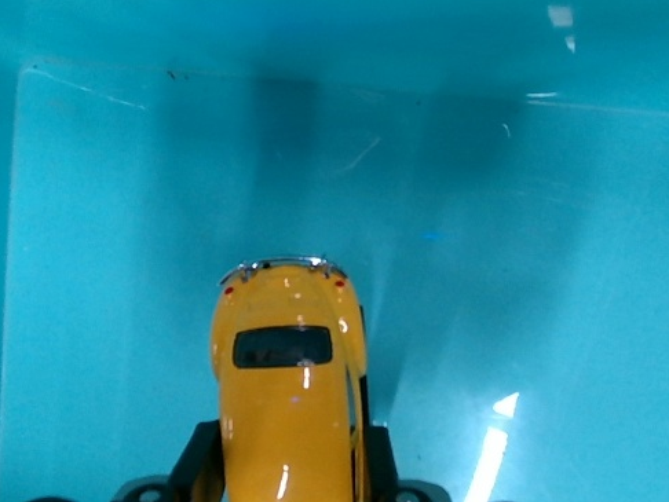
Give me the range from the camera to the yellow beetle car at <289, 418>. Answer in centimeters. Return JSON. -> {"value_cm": 14.1}
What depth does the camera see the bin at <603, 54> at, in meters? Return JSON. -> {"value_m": 0.123}
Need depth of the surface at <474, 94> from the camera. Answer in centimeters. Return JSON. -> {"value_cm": 16.3}
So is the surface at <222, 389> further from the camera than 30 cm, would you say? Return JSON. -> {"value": false}
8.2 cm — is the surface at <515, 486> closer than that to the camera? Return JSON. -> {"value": false}
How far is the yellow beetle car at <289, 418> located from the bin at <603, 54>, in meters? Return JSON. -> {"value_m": 0.118}
